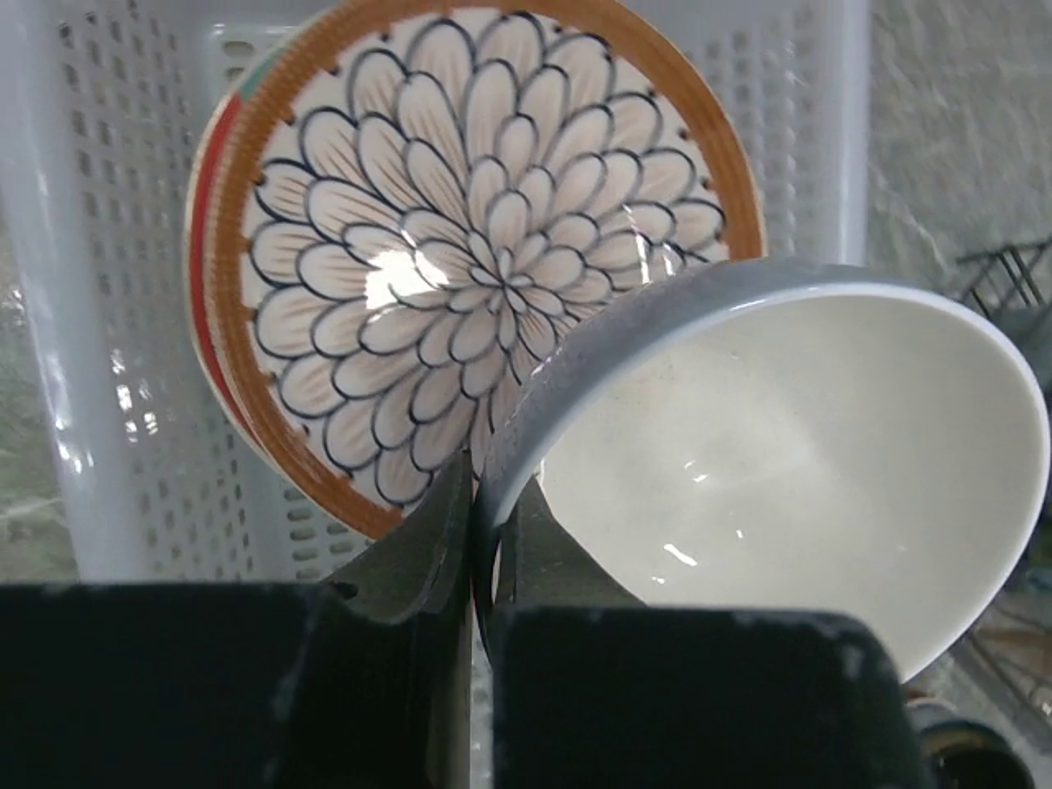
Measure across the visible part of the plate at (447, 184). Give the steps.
Real size ≈ 19.0 cm
Edge pixels: (222, 372), (666, 42)
Size in pixels = √((666 − 222)² + (372 − 42)²) = 553 px
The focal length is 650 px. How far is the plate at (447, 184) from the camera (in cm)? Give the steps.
Distance from the camera = focal length × real size / size in pixels = 650 × 19.0 / 553 = 22.3 cm
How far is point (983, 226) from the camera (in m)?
0.420
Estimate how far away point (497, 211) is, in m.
0.247
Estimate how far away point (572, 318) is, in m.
0.266
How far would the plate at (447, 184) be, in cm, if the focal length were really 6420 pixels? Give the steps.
Distance from the camera = focal length × real size / size in pixels = 6420 × 19.0 / 553 = 220.6 cm
